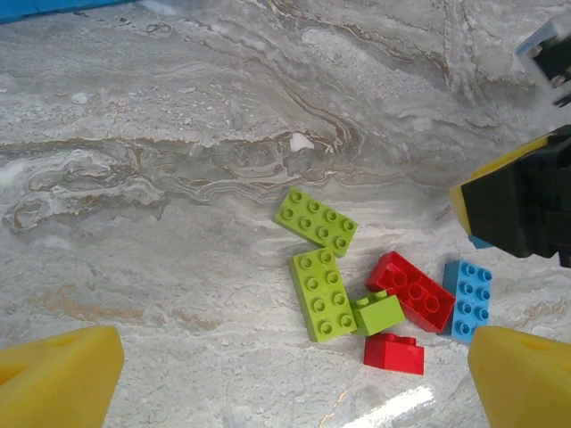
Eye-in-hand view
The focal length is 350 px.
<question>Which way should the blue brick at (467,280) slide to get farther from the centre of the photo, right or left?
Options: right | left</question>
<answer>right</answer>
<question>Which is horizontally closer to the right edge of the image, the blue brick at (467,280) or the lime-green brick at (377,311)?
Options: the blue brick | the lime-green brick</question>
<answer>the blue brick</answer>
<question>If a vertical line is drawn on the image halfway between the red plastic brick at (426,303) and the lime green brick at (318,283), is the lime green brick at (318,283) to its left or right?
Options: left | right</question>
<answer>left</answer>
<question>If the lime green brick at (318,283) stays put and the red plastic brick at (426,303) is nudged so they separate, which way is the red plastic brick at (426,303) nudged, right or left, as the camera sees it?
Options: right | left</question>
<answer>right</answer>
